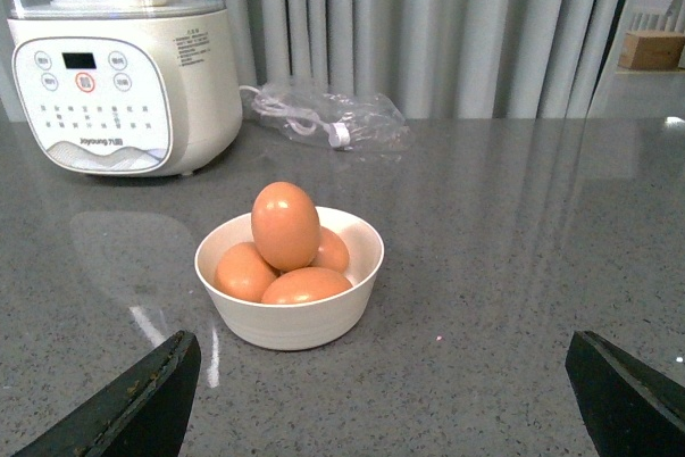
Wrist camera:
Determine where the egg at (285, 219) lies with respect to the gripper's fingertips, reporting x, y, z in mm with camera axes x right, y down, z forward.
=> -38, -35, 162
